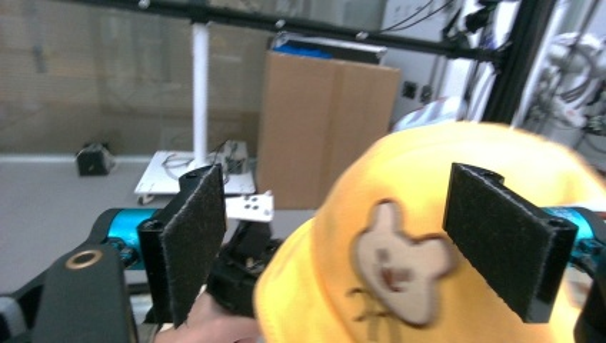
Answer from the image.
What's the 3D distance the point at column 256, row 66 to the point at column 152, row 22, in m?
0.588 metres.
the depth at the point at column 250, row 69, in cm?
185.1 centimetres.
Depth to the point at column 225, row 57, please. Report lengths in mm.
1784 millimetres.
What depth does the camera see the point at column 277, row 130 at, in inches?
62.8 inches.
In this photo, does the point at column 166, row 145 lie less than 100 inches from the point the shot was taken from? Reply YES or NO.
YES.
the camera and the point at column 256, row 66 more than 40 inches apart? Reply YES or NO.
YES.
